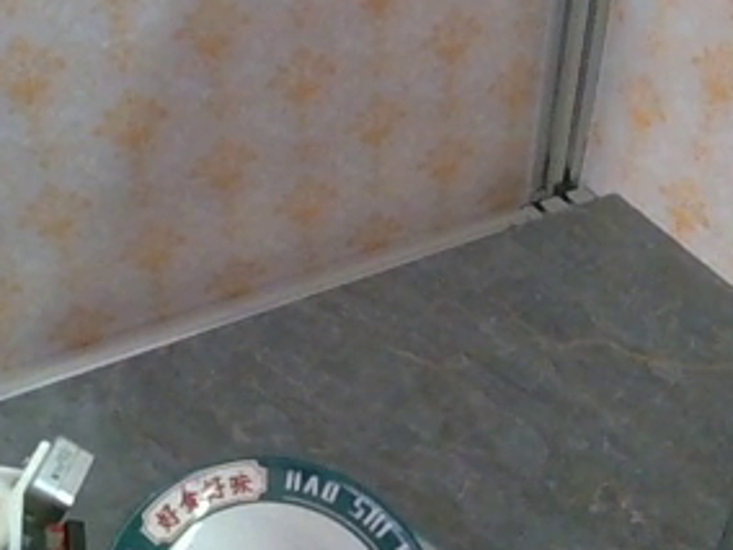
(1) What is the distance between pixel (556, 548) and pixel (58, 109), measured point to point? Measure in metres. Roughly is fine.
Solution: ~0.46 metres
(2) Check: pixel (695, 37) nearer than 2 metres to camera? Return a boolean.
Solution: True
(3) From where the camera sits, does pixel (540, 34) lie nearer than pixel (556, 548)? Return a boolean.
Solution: False
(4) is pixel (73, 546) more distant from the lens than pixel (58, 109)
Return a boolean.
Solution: False
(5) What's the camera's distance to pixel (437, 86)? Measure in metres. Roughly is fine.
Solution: ~0.88 metres
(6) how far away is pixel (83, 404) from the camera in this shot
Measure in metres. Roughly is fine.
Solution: ~0.74 metres
